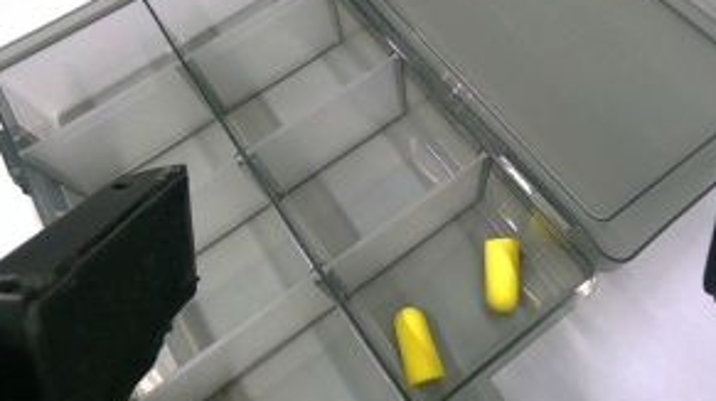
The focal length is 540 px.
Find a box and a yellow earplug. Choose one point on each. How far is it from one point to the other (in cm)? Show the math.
Box: pixel (434, 75), depth ≈ 19.0 cm
Yellow earplug: pixel (424, 367), depth ≈ 17.0 cm
Gap in the image plane ≈ 9.6 cm
Depth gap = 19.0 - 17.0 = 2.0 cm
Distance = sqrt(gap in the image plane^2 + depth gap^2) = sqrt(9.6^2 + 2.0^2) = 9.8 cm
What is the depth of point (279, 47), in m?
0.221
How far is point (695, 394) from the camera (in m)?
0.174
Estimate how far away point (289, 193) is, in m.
0.213
